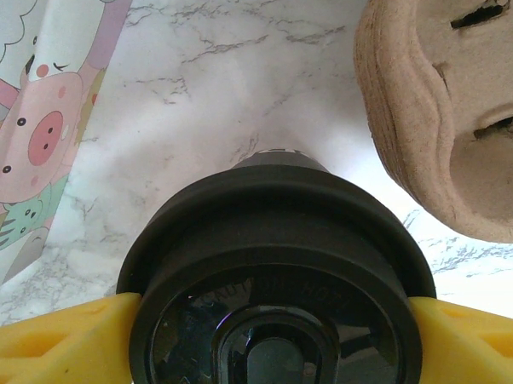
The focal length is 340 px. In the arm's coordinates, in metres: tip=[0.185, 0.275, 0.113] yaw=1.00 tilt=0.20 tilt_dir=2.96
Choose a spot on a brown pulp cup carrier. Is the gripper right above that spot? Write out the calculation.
Brown pulp cup carrier: pixel (449, 48)
Spot straight below the gripper: (274, 309)
Error right in the image ~ 0.064 m
Error up in the image ~ 0.076 m
Image right, in the arm's axes = (cos(yaw), sin(yaw)) = (cos(1.00), sin(1.00)) = (0.540, 0.841)
Image up, in the arm's axes = (-sin(yaw), cos(yaw)) = (-0.841, 0.540)
Move = error right * image right + error up * image up = 0.064 * (0.540, 0.841) + 0.076 * (-0.841, 0.540) = (-0.029, 0.095) m
Goal = tip + move = (0.185, 0.275) + (-0.029, 0.095) = (0.156, 0.370) m
Length of the move = sqrt((-0.029)**2 + 0.095**2) = 0.099 m
Lined up (within 0.02 m)? 0.099 >= 0.02, so no
